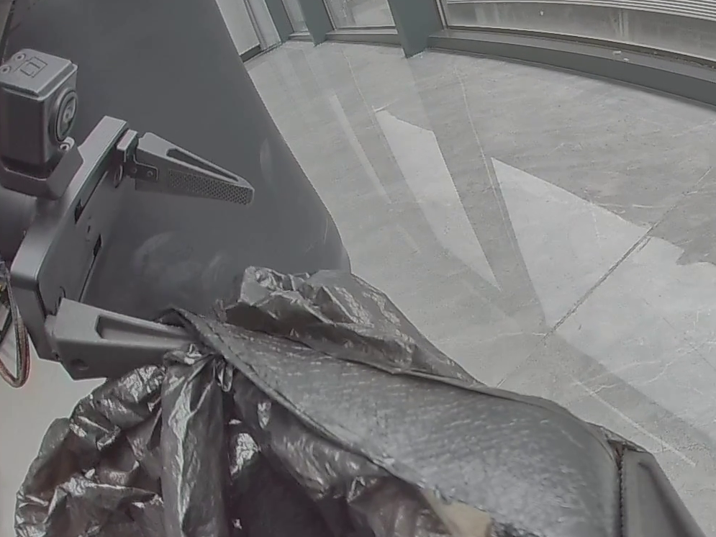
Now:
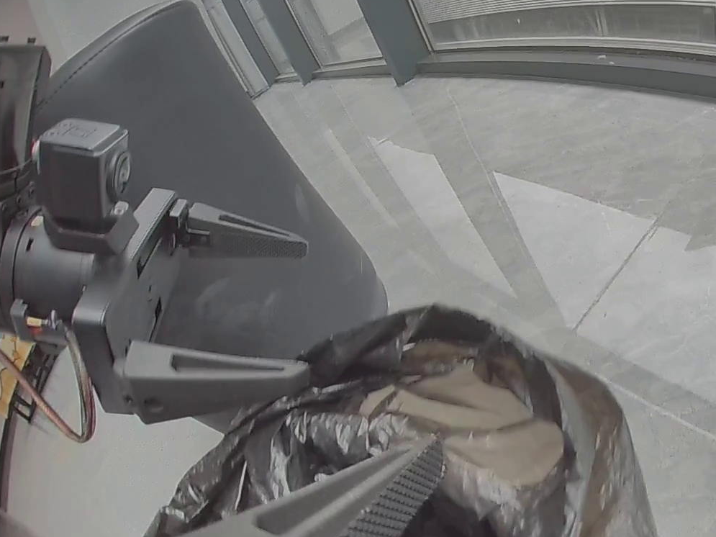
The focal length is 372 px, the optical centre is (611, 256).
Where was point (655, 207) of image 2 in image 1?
[651, 215]
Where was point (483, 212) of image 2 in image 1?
[466, 197]
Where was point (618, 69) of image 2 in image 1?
[632, 67]
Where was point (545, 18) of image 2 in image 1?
[564, 6]
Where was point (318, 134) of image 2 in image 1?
[317, 96]
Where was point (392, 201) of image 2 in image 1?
[376, 173]
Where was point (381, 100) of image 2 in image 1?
[387, 69]
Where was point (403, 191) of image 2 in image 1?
[389, 163]
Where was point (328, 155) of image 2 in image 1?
[323, 117]
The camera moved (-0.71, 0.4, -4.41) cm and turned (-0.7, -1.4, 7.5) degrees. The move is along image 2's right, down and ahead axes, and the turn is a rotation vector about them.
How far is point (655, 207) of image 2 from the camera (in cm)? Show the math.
In image 1: (651, 215)
Lens distortion: small
Corrected for the turn = (651, 215) rotated by (0.7, 1.4, -7.5) degrees = (654, 205)
Shift in y = 205 - 207 = -2 px, too small to triangulate
Depth by eye ≈ 51.9 cm
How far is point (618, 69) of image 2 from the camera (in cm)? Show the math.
In image 1: (632, 67)
Lens distortion: too large to triangulate
Depth by eye ≈ 77.8 cm
